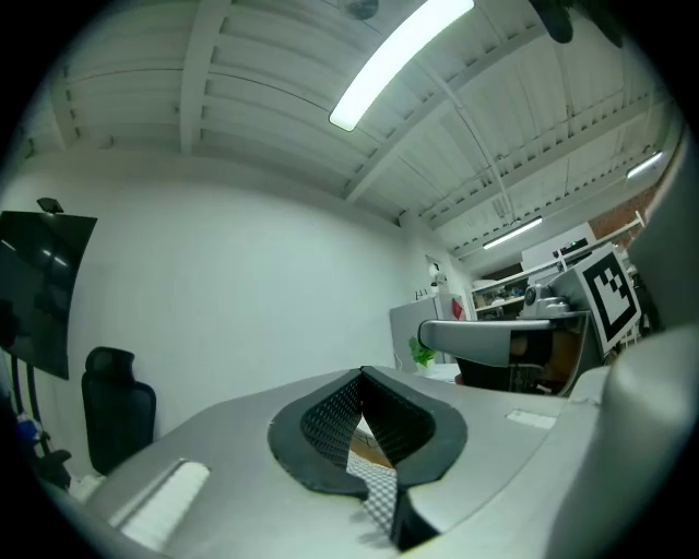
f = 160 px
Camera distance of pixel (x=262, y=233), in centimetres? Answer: 109.3 centimetres
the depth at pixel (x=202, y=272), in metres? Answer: 0.792 metres
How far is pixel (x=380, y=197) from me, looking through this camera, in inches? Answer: 75.5 inches
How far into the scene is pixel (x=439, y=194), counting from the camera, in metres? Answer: 1.885 metres
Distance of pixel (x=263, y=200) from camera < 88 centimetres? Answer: nope
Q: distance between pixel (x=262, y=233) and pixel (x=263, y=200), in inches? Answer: 12.8 inches
